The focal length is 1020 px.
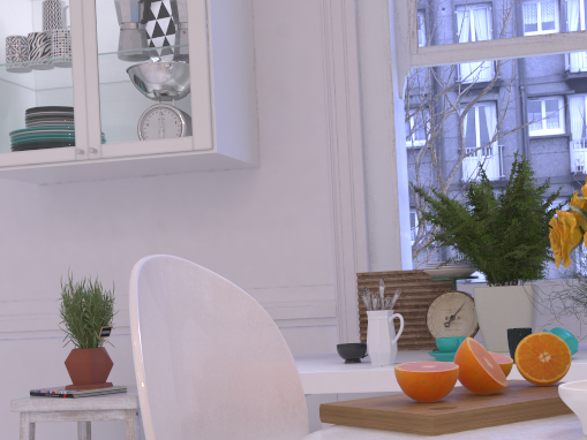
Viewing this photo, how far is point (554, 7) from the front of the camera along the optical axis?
11.0 ft

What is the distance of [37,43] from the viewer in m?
3.28

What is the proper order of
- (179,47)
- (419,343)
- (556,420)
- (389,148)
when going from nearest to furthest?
(556,420) < (419,343) < (179,47) < (389,148)

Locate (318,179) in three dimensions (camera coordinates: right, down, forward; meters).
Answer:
(0.09, -0.13, 3.40)

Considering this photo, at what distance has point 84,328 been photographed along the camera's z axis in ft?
10.1

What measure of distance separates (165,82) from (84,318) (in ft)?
2.45

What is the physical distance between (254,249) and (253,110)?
0.46 meters

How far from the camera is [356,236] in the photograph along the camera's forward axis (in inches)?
132

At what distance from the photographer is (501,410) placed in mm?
1163

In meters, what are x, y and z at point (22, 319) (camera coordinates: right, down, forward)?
(-0.95, 0.35, 3.67)

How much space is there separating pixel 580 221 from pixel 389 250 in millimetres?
2022

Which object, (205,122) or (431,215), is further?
(205,122)

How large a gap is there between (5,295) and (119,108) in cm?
95

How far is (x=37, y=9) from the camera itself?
329 cm

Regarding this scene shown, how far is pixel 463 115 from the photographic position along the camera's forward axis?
4995 mm

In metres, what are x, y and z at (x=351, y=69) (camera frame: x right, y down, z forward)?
(0.19, -0.49, 3.39)

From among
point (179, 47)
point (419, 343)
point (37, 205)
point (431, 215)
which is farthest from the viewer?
point (37, 205)

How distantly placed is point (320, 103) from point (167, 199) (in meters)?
0.62

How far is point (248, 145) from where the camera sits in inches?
133

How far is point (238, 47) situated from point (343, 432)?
2315 millimetres

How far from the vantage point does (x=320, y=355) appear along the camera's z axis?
2.96 meters

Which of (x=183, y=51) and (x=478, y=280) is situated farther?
(x=478, y=280)

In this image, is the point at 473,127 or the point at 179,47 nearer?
the point at 179,47
